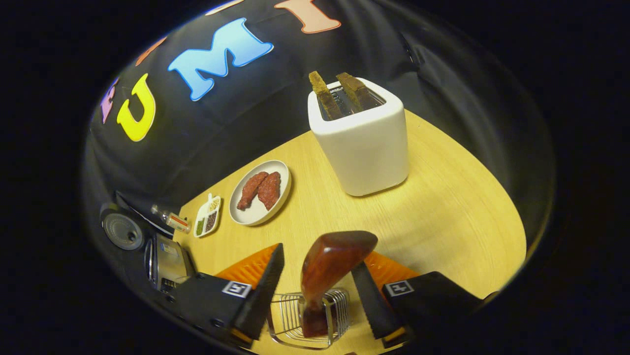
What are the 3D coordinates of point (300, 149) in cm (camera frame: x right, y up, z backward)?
(-4.4, 9.8, -42.7)

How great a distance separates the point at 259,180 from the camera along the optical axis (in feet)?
1.301

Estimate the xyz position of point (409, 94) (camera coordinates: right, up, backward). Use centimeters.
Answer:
(37.4, 39.2, -45.9)

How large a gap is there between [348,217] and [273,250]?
14.9 cm

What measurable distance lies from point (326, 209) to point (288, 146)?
0.284 meters

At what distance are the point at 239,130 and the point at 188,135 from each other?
23.2cm

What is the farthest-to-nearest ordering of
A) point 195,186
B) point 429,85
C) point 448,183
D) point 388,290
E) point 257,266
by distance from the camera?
point 195,186, point 429,85, point 448,183, point 257,266, point 388,290

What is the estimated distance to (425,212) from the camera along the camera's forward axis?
0.594ft

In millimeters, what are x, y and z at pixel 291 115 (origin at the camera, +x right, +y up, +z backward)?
(-91, 268, -516)

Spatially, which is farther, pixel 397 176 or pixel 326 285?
pixel 397 176

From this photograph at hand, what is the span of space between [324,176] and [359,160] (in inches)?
5.58

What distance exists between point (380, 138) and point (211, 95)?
0.567 metres

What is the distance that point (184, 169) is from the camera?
528 mm

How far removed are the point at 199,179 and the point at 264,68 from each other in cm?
59.3

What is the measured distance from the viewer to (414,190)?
21.0 centimetres

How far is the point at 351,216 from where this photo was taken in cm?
23.9

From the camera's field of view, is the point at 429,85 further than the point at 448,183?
Yes

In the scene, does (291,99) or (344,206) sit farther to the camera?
(291,99)

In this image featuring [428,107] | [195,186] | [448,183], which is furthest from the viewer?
[195,186]

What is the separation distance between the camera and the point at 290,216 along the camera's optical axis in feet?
0.972

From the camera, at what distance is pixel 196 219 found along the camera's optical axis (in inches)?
18.86

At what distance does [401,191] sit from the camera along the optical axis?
22.1cm

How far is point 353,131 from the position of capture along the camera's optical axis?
15.1 cm
